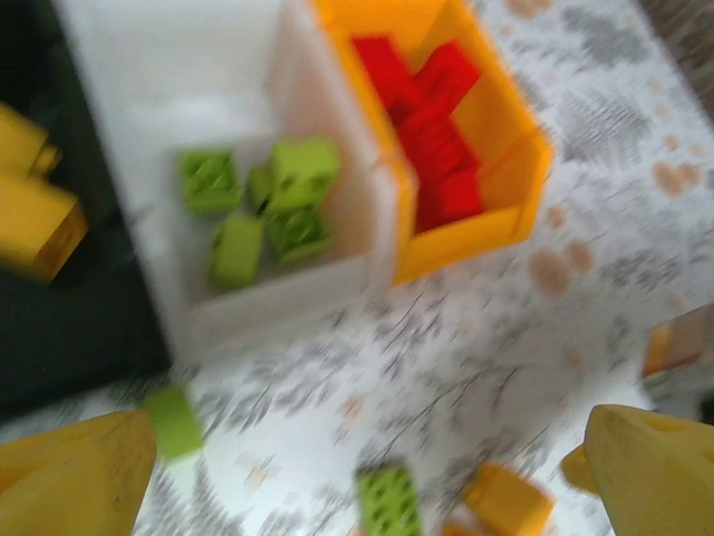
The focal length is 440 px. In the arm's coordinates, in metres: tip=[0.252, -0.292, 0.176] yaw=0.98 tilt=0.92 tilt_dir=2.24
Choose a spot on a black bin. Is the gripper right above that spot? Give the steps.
Black bin: at (67, 324)
Where the gripper would land: (258, 444)
Error right in the image ~ -0.100 m
Error up in the image ~ 0.056 m
Image right, in the arm's axes = (cos(yaw), sin(yaw)) = (cos(0.98), sin(0.98)) = (0.557, 0.830)
Image up, in the arm's axes = (-sin(yaw), cos(yaw)) = (-0.830, 0.557)
Move = error right * image right + error up * image up = -0.100 * (0.557, 0.830) + 0.056 * (-0.830, 0.557) = (-0.102, -0.052) m
New position = tip + move = (0.252, -0.292) + (-0.102, -0.052) = (0.150, -0.344) m
Distance to move = sqrt((-0.102)**2 + (-0.052)**2) = 0.114 m
Lined up (within 0.02 m)? 0.114 >= 0.02, so no
